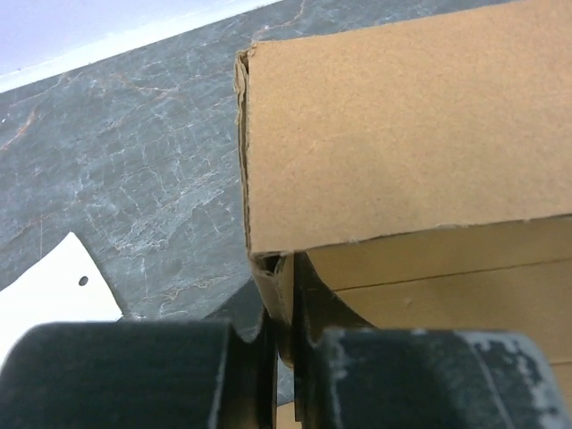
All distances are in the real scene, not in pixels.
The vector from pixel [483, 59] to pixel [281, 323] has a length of 7.6cm.
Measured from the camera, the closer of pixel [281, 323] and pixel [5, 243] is pixel [281, 323].
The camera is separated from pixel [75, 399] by 3.0cm.
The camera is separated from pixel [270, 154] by 7.2cm.
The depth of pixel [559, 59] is 7.6cm.
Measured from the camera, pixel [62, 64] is 41.9cm away.
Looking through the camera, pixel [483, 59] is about 7.7cm away.
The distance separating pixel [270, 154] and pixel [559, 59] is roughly 6.6cm.
